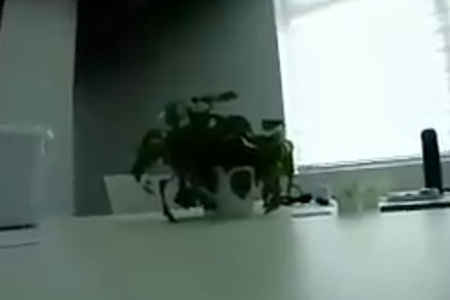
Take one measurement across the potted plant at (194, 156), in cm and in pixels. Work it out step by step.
True span ≈ 40.6 cm
Edge pixels: (135, 161), (292, 149)
Span in pixels = √((292 - 135)² + (161 - 149)²) = 157 px
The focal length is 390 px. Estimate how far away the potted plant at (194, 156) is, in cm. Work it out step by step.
Distance = focal length · true span / span in pixels = 390 · 40.6 / 157 = 100.9 cm
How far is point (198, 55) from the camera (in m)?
3.015
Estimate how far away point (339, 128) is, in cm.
233.0
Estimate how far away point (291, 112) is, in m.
2.535
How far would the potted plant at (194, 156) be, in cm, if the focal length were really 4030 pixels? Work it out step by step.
Distance = focal length · true span / span in pixels = 4030 · 40.6 / 157 = 1042.2 cm
